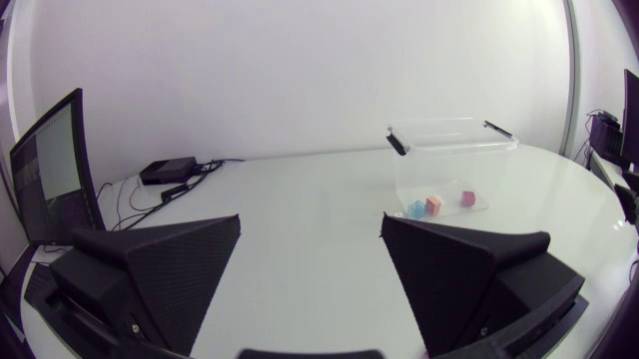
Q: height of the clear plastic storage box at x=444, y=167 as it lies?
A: I'd say 178 mm.
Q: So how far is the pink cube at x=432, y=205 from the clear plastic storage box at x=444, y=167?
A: Approximately 100 mm.
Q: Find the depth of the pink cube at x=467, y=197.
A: Approximately 398 mm.
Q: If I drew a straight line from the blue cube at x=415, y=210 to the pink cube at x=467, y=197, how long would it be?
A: That's roughly 124 mm.
